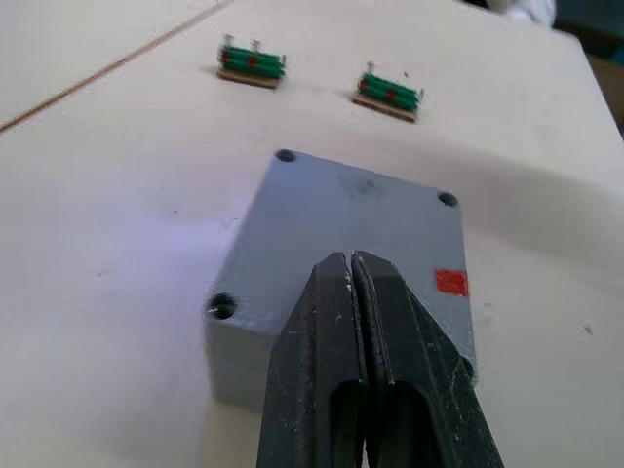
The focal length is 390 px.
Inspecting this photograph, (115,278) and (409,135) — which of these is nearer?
(115,278)

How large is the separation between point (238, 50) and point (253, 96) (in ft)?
0.122

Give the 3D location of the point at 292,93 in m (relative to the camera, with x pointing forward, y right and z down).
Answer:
(0.276, -0.015, -0.100)

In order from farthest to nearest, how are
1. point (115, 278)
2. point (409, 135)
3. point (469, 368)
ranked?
point (409, 135)
point (115, 278)
point (469, 368)

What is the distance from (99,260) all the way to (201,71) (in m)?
0.171

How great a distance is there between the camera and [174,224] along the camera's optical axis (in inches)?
6.95

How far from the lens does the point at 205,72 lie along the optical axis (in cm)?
27.2

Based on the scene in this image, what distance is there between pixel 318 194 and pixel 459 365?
0.262 feet

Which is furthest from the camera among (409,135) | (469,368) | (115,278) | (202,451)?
(409,135)

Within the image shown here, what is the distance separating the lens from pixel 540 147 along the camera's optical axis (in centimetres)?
29.4

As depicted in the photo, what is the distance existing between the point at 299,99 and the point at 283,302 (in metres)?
0.206

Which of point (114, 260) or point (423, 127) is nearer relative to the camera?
point (114, 260)

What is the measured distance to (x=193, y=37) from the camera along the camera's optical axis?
304mm

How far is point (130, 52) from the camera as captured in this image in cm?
27.1

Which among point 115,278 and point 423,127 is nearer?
point 115,278

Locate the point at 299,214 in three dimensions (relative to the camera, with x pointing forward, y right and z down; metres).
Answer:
(0.124, -0.004, -0.006)

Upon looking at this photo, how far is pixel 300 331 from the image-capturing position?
0.228 feet

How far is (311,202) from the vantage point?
0.420 feet

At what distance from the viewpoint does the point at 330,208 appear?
12.8 cm

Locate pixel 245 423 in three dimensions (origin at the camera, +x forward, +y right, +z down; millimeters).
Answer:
(127, -22, 63)

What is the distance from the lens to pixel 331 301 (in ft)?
0.239

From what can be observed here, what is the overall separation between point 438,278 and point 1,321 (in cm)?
15.0
